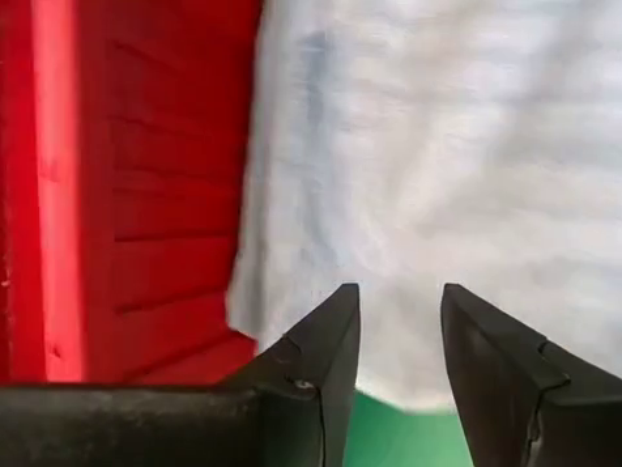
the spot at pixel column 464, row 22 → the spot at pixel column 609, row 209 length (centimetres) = 10.1
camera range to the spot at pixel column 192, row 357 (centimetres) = 20.4
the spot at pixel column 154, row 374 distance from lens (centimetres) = 17.9
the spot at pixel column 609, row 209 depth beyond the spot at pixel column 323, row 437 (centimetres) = 9.3
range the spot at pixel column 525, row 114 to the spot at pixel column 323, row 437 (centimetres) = 16.4
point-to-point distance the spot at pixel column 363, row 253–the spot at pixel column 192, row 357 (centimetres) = 9.4
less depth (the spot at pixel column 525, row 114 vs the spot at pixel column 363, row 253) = spot at pixel column 525, row 114
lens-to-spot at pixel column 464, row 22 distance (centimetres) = 18.1
